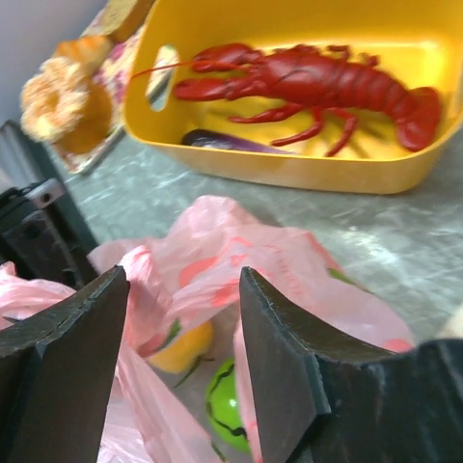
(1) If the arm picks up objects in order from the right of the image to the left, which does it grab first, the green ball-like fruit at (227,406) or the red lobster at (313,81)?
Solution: the red lobster
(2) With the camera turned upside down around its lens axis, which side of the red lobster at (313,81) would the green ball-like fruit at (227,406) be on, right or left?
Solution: right
